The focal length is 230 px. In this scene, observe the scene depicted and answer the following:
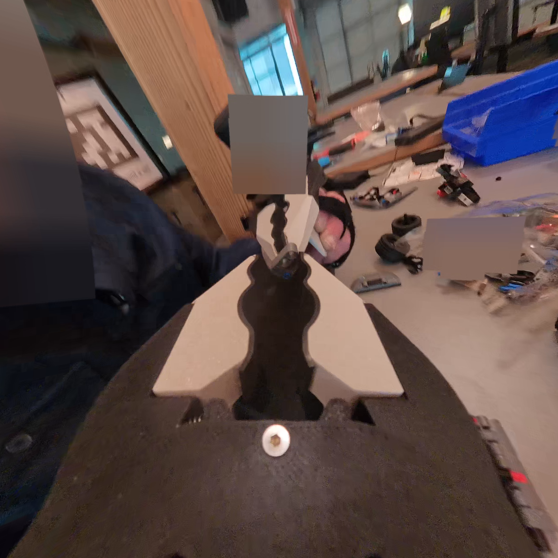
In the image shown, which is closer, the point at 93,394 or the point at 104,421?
the point at 104,421

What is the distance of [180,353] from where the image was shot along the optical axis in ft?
0.238

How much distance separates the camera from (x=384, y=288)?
31.8cm

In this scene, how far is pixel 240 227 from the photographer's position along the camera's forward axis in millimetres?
788

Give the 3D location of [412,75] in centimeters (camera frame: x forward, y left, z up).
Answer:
(154.4, -87.9, 134.5)

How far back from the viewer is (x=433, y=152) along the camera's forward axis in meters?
0.558

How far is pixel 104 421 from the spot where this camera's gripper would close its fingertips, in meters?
0.116

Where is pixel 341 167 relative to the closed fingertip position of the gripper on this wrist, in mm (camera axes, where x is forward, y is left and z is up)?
(571, -194, 329)

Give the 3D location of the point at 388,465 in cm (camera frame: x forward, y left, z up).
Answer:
(4.6, -2.2, -3.7)

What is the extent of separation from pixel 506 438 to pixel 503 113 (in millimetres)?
516

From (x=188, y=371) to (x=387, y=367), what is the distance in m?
0.058

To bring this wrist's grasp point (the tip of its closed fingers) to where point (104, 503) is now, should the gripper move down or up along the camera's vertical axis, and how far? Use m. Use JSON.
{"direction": "down", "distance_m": 0.054}

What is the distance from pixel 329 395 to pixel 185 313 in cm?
5.8

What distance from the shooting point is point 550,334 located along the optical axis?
0.669ft

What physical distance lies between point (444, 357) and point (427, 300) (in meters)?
0.076

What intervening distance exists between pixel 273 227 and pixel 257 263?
0.081 m

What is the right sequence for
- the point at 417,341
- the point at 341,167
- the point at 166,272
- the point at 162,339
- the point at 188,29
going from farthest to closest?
the point at 341,167 > the point at 188,29 > the point at 166,272 > the point at 417,341 > the point at 162,339

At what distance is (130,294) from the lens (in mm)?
263

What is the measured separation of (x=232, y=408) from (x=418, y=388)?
0.234m

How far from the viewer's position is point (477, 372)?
0.202 meters

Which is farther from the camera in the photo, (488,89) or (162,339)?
(488,89)

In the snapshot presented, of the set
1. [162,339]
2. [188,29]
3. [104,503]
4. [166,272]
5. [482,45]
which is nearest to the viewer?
[104,503]

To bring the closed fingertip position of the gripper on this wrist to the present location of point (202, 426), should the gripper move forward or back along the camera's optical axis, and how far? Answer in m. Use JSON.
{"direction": "back", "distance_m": 0.101}

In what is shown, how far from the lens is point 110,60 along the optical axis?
254.3cm

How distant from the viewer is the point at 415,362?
7.1 centimetres

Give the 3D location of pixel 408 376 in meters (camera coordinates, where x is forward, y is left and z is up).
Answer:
(0.067, -0.037, -0.028)

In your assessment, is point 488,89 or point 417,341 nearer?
point 417,341
